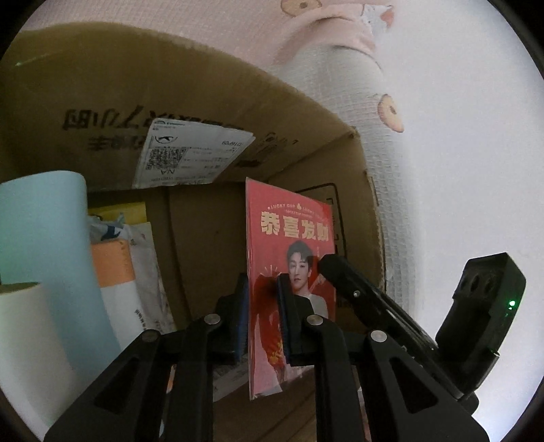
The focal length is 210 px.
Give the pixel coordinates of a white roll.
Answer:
(24, 333)

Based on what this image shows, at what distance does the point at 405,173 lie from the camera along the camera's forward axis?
207mm

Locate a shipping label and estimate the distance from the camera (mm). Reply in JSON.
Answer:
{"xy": [190, 153], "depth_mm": 131}

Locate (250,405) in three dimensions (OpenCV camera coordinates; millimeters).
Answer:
(-15, 148, 126)

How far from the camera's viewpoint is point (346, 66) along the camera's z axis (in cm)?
20.6

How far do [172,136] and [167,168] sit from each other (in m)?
0.036

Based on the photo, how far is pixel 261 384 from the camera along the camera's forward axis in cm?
10.6

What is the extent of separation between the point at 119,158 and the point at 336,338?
0.147 meters

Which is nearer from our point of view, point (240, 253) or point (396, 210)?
point (396, 210)

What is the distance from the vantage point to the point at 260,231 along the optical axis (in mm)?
131

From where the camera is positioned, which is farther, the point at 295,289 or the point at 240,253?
the point at 240,253

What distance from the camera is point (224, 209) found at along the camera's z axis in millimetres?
266

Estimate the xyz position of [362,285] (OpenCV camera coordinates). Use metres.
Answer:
(0.064, 0.040, 0.129)

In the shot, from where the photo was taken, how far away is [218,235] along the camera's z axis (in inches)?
10.09

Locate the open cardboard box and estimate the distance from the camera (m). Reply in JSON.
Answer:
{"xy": [204, 85], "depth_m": 0.079}

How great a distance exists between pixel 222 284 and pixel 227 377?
0.396ft

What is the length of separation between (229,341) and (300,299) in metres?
0.042

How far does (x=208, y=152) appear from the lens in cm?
13.9

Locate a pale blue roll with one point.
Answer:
(41, 238)

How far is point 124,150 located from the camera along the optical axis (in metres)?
0.095

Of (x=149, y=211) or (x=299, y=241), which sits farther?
(x=149, y=211)
